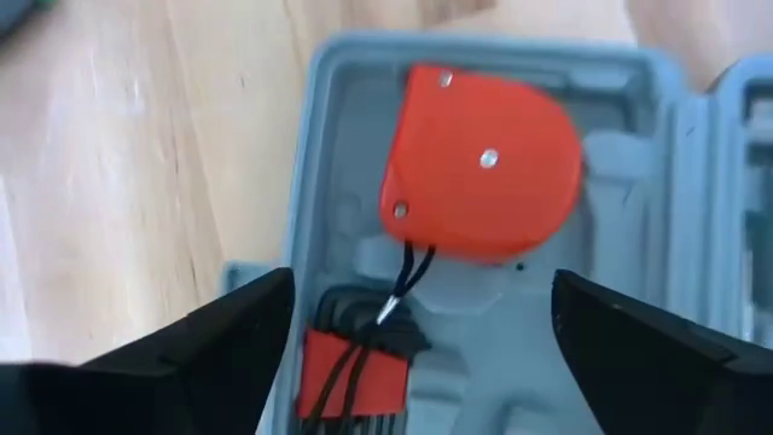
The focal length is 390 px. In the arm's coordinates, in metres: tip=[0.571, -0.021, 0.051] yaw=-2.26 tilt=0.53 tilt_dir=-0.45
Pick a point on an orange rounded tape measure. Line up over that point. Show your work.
Orange rounded tape measure: at (484, 173)
Spot straight below the gripper: (429, 288)
Error right in the image ≈ 0.017 m
Error up in the image ≈ 0.032 m
Image right, in the arm's axes = (cos(yaw), sin(yaw)) = (cos(-2.26), sin(-2.26)) = (-0.636, -0.772)
Image up, in the arm's axes = (-sin(yaw), cos(yaw)) = (0.772, -0.636)
Move = error right * image right + error up * image up = 0.017 * (-0.636, -0.772) + 0.032 * (0.772, -0.636) = (0.014, -0.033) m
New position = tip + move = (0.571, -0.021) + (0.014, -0.033) = (0.585, -0.054) m
Length of the move = sqrt(0.014^2 + (-0.033)^2) = 0.036 m
Lined up already (within 0.02 m)? 0.036 >= 0.02, so no
